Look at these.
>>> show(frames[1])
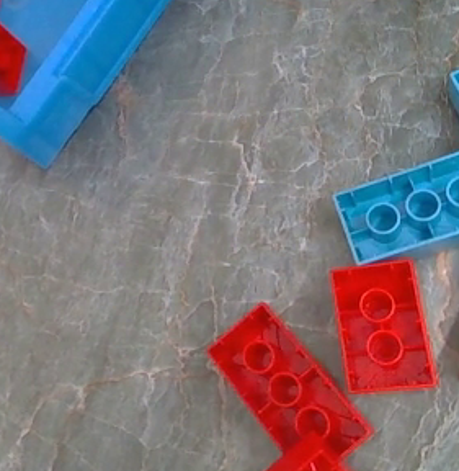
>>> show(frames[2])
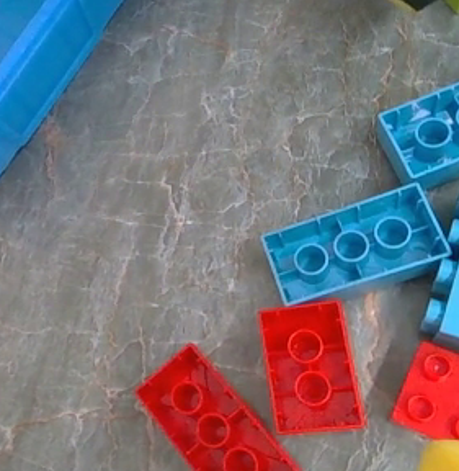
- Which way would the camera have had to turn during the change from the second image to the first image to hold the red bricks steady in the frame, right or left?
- right
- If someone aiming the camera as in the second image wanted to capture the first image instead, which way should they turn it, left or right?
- left
